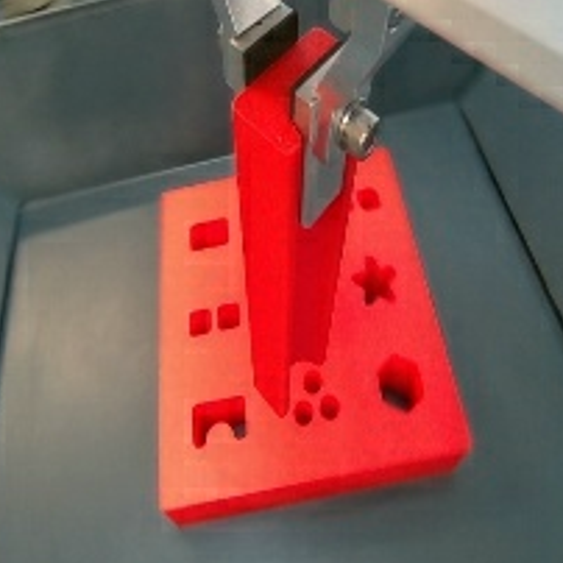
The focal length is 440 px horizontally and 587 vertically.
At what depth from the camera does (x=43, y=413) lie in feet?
1.291

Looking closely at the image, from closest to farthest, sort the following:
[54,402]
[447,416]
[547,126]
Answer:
[447,416] → [54,402] → [547,126]

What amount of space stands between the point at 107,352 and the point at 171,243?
0.103m

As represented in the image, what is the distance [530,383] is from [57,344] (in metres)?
0.440

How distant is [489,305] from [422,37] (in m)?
0.229

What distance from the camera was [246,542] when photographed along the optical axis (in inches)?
13.59

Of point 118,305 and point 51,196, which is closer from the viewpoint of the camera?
point 118,305

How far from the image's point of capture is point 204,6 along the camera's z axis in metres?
0.423

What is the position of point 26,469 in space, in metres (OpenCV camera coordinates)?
(-0.224, 0.124, 0.374)

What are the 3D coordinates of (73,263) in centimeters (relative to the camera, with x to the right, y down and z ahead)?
(-22.4, -1.5, 46.0)

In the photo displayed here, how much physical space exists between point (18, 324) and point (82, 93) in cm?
19.2

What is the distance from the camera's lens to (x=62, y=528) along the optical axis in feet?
1.162

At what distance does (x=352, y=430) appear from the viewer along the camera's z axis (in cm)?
32.6

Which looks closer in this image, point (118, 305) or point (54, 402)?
point (54, 402)

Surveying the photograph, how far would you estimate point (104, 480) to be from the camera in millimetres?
368

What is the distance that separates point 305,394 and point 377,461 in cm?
6.3

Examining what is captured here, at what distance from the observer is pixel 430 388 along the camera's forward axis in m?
0.335

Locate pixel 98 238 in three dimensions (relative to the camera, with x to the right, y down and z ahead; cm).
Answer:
(-20.2, -3.6, 47.2)

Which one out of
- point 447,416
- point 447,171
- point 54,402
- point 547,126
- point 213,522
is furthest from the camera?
point 447,171

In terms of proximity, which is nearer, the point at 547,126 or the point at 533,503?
the point at 533,503

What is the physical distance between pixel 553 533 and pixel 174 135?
0.449 meters

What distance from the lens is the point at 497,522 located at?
34.2cm

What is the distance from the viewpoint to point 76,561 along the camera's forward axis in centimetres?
34.4
